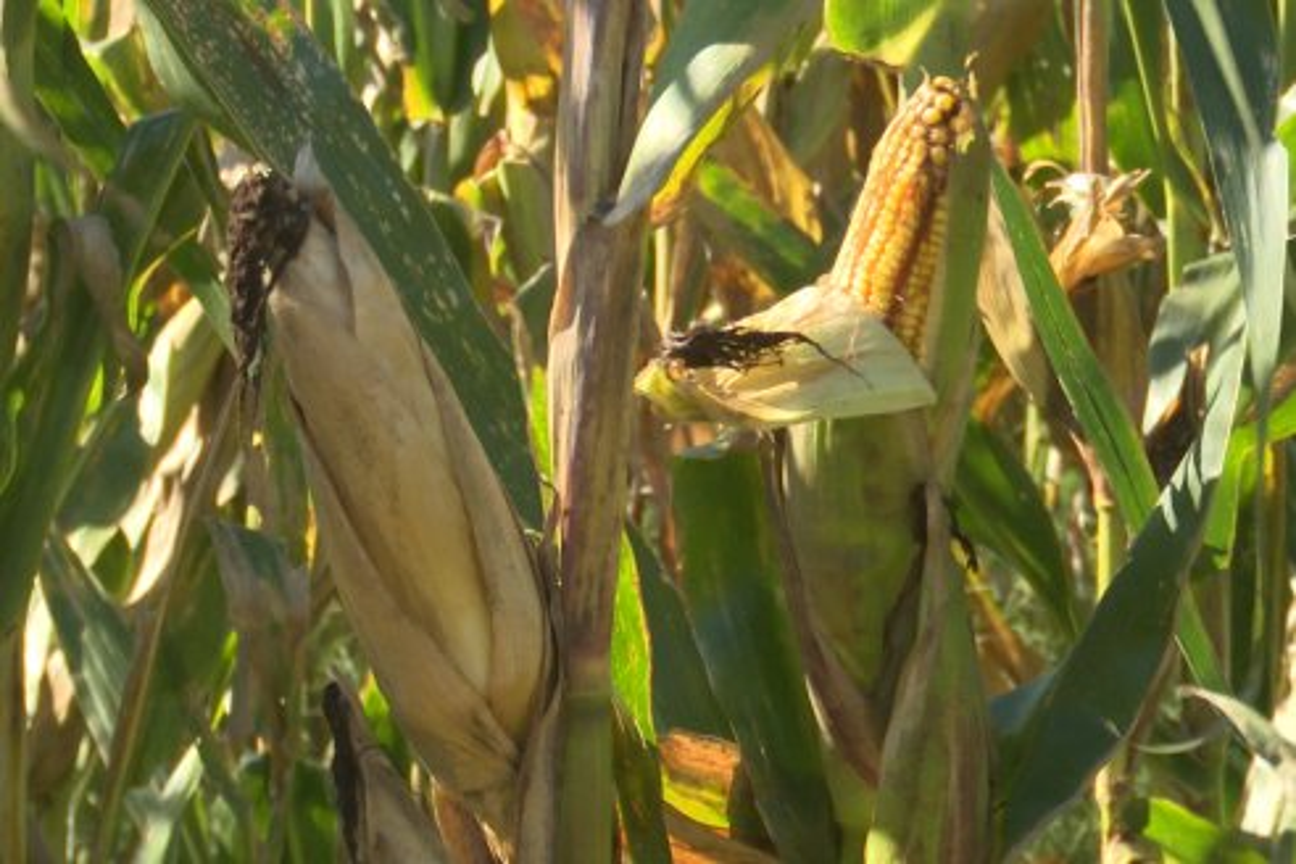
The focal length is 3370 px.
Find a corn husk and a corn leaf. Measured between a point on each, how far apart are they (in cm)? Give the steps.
Corn husk: at (412, 517), depth ≈ 103.6 cm
Corn leaf: at (1123, 620), depth ≈ 119.3 cm
Gap in the image plane ≈ 24.4 cm
Depth gap = 119.3 - 103.6 = 15.7 cm
Total distance = sqrt(gap in the image plane^2 + depth gap^2) = sqrt(24.4^2 + 15.7^2) = 29.0 cm
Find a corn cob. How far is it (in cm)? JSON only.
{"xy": [878, 451], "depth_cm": 115.5}
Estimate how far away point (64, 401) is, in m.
1.414
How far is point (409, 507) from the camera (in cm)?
103.5
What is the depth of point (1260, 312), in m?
1.032
